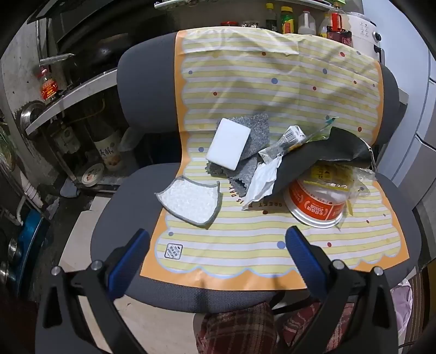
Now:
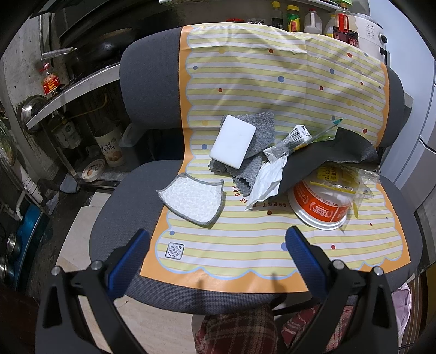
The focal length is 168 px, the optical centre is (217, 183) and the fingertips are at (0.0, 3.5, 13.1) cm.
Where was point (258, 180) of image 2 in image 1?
[254, 181]
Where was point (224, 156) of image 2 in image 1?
[220, 159]
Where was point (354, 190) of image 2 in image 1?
[348, 188]
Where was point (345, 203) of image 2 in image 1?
[340, 200]
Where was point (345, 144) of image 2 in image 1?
[339, 143]
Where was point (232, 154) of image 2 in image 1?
[227, 156]
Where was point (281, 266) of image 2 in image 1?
[277, 264]
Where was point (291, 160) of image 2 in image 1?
[286, 161]
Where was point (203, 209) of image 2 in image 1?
[201, 210]
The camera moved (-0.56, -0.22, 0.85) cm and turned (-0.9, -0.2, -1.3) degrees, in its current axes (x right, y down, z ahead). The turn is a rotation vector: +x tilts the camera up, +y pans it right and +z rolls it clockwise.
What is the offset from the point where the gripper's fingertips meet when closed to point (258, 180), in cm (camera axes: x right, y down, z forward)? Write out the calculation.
In image 1: (254, 181)
Lens distortion: small
Without the rotation = (254, 181) rotated by (0.9, 0.2, 1.3) degrees = (255, 179)
Disparity in x = 255 - 258 = -3 px, too small to triangulate
Estimated depth ≈ 32.2 cm
Right of the camera ≈ 8.0 cm
Down from the camera ≈ -0.7 cm
Offset = (right, down, depth) - fingertips = (8.0, -0.7, 32.2) - (0.0, 3.5, 13.1) = (8.0, -4.2, 19.1) cm
Between the fingers? no
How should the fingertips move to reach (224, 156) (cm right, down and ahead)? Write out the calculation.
In image 1: (220, 159)
Lens distortion: small
Without the rotation = (220, 159) rotated by (0.9, 0.2, 1.3) degrees = (221, 156)
Disparity in x = 221 - 224 = -3 px, too small to triangulate
Estimated depth ≈ 34.6 cm
Right of the camera = (x - centre x) * depth / focal length = (224 - 217) * 34.6 / 168 = 1.4 cm
Down from the camera = (y - centre y) * depth / focal length = (156 - 183) * 34.6 / 168 = -5.6 cm
Offset = (right, down, depth) - fingertips = (1.4, -5.6, 34.6) - (0.0, 3.5, 13.1) = (1.4, -9.1, 21.5) cm
Between the fingers? no
